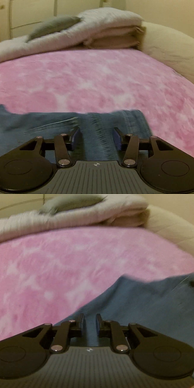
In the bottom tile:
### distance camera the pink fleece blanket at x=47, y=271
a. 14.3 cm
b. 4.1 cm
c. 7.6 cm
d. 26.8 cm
d

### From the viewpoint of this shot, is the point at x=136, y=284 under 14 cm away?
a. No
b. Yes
a

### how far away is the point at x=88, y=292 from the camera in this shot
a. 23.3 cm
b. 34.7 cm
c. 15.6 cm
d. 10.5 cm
a

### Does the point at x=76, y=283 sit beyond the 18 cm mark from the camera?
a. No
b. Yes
b

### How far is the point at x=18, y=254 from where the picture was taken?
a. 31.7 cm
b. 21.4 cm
a

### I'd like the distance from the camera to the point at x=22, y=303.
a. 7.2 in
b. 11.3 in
a

